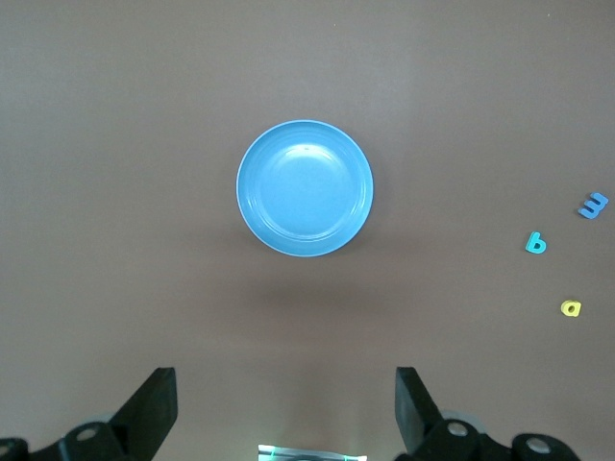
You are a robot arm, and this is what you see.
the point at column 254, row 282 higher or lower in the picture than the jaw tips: higher
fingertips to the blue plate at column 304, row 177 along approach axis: 39.7 cm
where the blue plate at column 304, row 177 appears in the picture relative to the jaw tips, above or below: above
